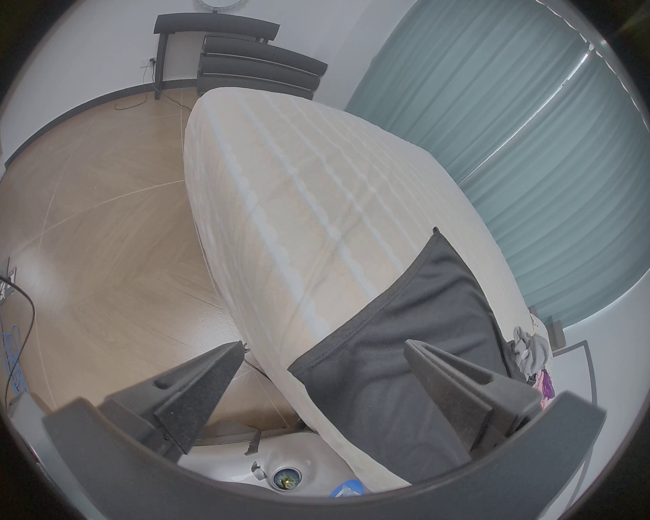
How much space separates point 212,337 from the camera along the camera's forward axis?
44.0 centimetres

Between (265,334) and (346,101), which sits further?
(346,101)

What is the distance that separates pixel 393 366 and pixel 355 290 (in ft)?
0.31

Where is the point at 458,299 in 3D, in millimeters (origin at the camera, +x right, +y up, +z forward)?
(257, -76, 278)

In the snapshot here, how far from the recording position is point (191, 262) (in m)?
0.50

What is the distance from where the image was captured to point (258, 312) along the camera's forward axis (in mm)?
202

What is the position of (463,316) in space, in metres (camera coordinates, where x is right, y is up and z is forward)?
(0.263, -0.106, 0.265)

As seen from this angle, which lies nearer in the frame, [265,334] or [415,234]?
[265,334]

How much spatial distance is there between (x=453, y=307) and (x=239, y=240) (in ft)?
1.16

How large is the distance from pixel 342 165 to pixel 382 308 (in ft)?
0.89

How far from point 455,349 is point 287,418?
52.6cm

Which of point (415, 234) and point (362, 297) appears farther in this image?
point (415, 234)

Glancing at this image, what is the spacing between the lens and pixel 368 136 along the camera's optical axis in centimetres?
50.8

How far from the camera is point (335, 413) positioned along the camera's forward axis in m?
0.14

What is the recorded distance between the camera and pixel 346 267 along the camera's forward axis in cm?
20.6

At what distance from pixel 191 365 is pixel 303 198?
21.7 cm

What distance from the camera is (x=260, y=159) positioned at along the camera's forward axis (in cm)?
23.2

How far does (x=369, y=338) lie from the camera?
0.560ft

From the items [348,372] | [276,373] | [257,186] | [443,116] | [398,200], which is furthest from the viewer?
[443,116]

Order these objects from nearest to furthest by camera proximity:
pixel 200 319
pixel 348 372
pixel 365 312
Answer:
pixel 348 372, pixel 365 312, pixel 200 319

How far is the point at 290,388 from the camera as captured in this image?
0.687 ft

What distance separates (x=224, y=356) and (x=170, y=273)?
1.911 feet

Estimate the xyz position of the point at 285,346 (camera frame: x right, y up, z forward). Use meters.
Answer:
(-0.040, -0.091, 0.172)
